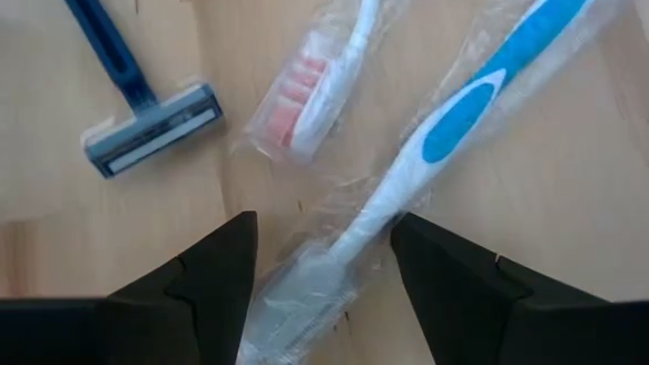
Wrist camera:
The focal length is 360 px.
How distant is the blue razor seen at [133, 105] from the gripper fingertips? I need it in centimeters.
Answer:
7.3
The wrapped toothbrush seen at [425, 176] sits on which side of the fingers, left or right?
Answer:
right
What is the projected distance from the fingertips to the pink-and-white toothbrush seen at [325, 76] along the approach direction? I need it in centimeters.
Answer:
1.6
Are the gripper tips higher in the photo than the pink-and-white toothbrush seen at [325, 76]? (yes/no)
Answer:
No
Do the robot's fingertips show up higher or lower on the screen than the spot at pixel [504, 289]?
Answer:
Higher
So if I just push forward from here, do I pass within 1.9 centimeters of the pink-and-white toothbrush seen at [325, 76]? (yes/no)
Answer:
No
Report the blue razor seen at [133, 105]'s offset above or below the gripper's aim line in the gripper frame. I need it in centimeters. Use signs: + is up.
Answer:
3.5
